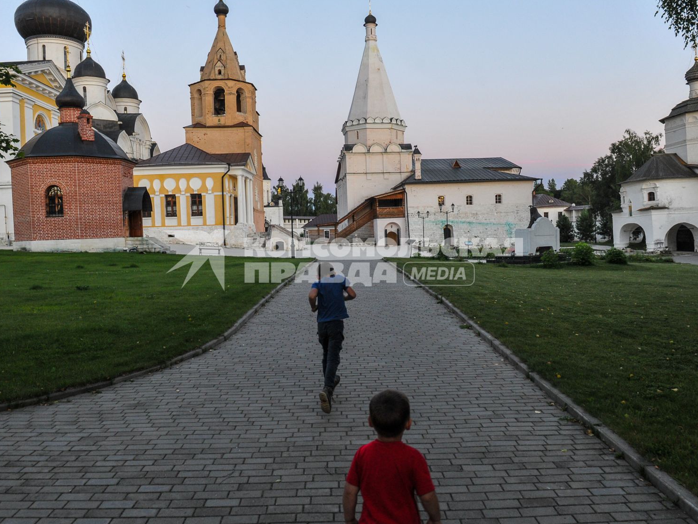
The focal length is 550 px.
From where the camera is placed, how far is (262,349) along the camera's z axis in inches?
372

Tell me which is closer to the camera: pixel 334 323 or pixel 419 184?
pixel 334 323

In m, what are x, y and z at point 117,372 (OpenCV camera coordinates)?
(-3.15, 1.51, 7.51)

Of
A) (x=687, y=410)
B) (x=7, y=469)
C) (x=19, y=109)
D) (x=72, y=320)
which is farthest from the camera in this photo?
(x=19, y=109)

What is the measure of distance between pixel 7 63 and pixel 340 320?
9.82m

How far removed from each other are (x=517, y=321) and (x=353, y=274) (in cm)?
1155

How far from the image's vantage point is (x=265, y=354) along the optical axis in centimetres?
903

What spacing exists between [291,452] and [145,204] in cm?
2914

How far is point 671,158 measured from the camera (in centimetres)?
5028

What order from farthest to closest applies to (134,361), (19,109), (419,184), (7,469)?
(419,184), (19,109), (134,361), (7,469)

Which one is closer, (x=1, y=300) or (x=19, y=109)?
(x=1, y=300)

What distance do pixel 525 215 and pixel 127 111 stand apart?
133 ft

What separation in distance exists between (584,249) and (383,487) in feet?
85.9

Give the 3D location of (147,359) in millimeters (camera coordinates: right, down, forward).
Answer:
(-2980, 1448, 8167)

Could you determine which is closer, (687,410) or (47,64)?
(687,410)

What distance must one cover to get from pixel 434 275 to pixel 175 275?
31.5ft

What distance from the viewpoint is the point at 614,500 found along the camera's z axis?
162 inches

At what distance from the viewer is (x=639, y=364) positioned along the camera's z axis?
7522mm

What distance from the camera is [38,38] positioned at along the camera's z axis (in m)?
42.3

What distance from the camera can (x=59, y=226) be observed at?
96.2ft

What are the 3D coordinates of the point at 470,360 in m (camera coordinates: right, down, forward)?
(1.84, 1.50, 8.44)

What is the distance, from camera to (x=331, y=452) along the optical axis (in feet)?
16.7

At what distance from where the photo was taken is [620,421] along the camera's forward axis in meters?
5.34
